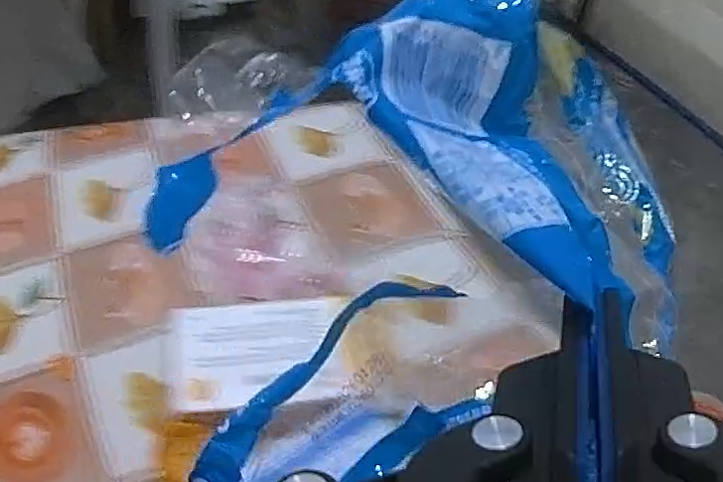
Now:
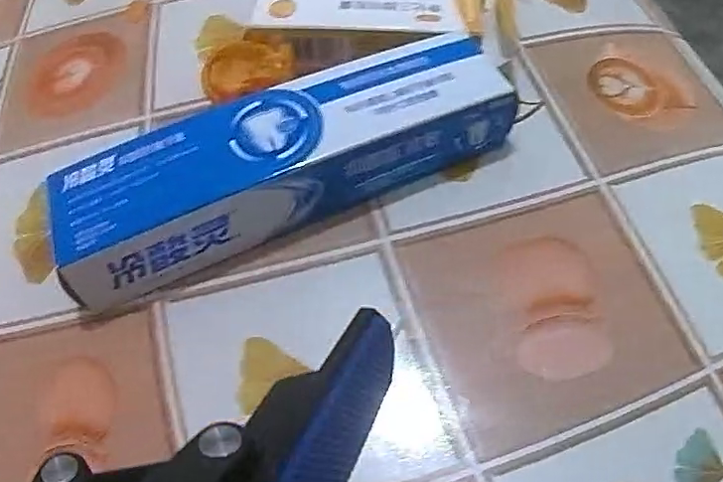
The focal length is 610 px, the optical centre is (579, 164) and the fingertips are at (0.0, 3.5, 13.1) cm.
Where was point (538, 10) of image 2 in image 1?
[414, 330]
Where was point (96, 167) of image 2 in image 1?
out of view
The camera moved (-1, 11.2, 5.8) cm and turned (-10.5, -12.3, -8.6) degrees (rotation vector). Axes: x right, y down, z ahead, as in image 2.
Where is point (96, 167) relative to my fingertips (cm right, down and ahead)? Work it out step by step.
In image 1: out of view, so can't triangulate
Estimated depth ~ 17.6 cm
Right of the camera ~ -18.1 cm
Down from the camera ~ 0.1 cm
Offset = (right, down, depth) - fingertips = (-18.1, 0.1, 17.6) - (0.0, 3.5, 13.1) = (-18.1, -3.4, 4.5) cm
Between the fingers? no
